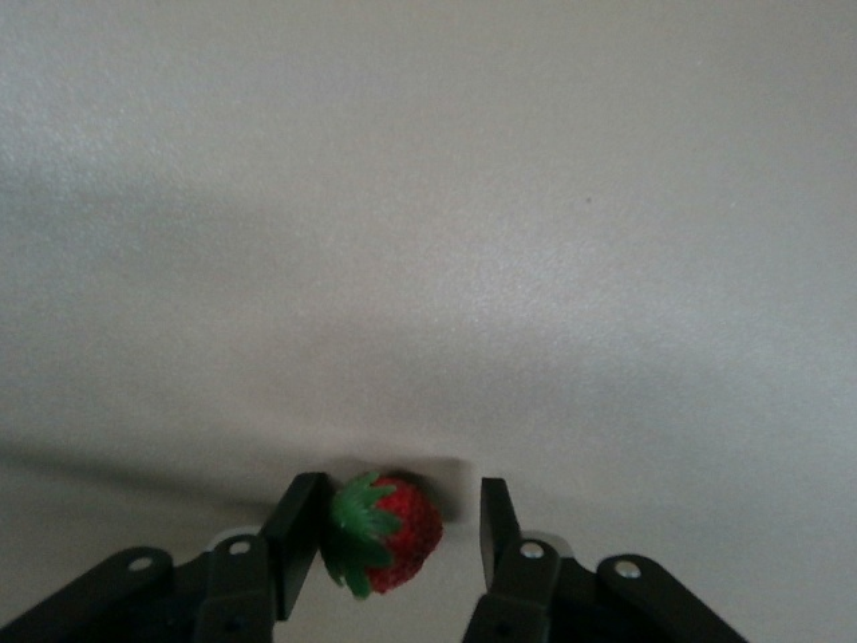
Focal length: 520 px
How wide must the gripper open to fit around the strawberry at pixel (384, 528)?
~0.033 m
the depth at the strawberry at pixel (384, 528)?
~0.136 m
